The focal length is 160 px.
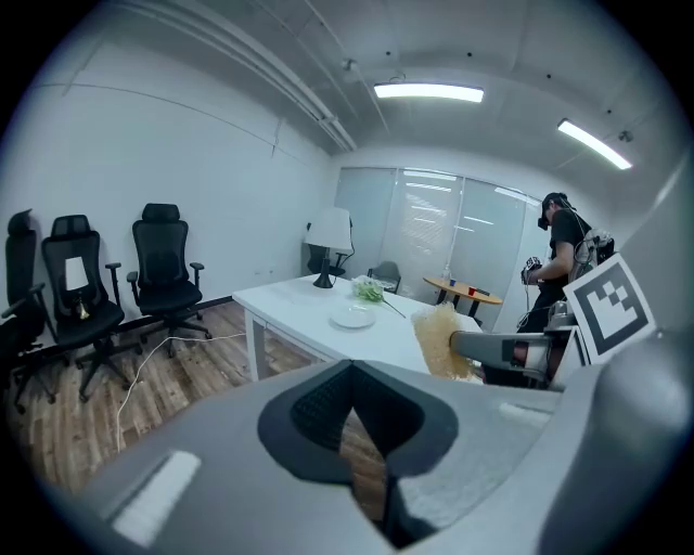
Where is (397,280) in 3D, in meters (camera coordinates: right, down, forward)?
(0.723, 0.015, 2.355)

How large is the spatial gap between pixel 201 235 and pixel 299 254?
1611mm

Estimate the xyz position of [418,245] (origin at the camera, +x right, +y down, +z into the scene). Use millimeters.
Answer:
(1074, -522, 2388)

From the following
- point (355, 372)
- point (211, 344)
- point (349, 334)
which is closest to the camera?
point (355, 372)

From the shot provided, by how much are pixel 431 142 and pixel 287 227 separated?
2.665 meters

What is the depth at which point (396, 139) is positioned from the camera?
221.8 cm

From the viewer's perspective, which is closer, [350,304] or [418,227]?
[350,304]

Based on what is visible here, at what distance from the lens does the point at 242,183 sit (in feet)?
5.062

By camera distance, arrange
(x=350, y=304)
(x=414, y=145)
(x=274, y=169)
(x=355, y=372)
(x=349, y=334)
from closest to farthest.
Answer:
(x=355, y=372)
(x=349, y=334)
(x=350, y=304)
(x=274, y=169)
(x=414, y=145)

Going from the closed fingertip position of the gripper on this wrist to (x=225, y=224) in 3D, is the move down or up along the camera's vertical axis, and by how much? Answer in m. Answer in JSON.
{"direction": "up", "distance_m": 0.661}

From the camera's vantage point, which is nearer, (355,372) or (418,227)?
(355,372)

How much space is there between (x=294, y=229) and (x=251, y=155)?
1.245 meters

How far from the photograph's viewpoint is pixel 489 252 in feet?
6.303

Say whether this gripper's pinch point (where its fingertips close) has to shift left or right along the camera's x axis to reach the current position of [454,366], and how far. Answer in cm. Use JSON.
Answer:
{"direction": "right", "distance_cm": 12.0}

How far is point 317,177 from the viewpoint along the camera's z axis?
259.3 centimetres

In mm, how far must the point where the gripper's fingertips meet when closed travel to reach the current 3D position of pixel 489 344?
128

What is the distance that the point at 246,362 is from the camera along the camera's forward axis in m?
1.045

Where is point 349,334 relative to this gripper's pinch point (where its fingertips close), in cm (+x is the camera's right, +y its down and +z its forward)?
(-0.4, 9.2, 30.8)

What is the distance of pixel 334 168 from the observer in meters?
2.778

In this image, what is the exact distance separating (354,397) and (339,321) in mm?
363

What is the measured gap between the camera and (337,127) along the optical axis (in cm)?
190.1

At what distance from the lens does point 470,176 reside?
6.104 ft

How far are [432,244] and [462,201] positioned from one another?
81.2 centimetres

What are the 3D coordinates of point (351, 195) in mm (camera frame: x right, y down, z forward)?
(63, -1507, 2756)

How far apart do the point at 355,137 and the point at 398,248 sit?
2.291m

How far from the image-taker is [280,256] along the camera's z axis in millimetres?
2420

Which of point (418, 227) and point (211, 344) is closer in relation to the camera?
point (211, 344)
